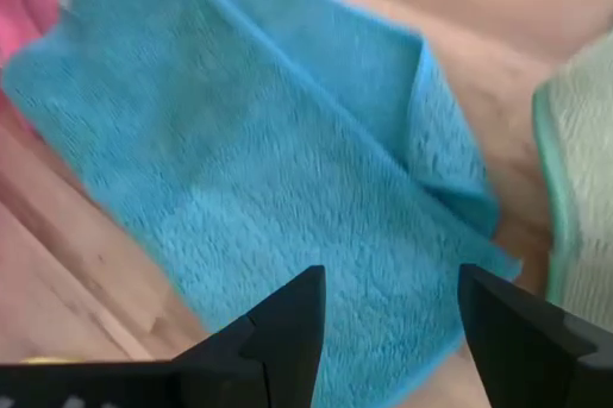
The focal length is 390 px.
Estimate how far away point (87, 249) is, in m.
0.239
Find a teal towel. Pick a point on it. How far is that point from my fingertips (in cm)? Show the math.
Where the fingertips would meet: pixel (396, 282), depth ≈ 10.9 cm
Teal towel: pixel (252, 124), depth ≈ 20.0 cm
Forward = object depth - fingertip depth = 20.0 - 10.9 = 9.1 cm
Right of the fingertips ≈ -6.5 cm
Down from the fingertips ≈ -6.6 cm
Total distance = √(forward² + right² + down²) = √(9.1² + (-6.5)² + (-6.6)²) = 13.0 cm
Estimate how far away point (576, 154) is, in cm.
11.4
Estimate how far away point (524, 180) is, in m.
0.157
